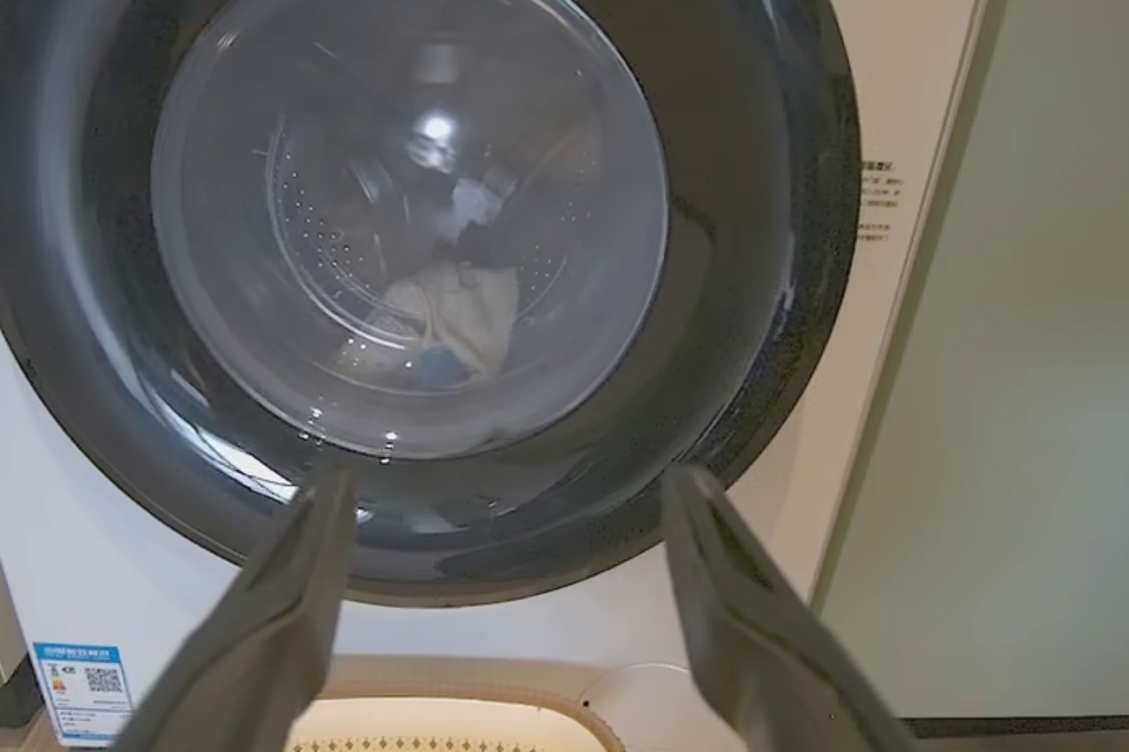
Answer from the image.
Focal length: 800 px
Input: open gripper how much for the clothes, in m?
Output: 0.087 m
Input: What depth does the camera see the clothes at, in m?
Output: 0.498 m
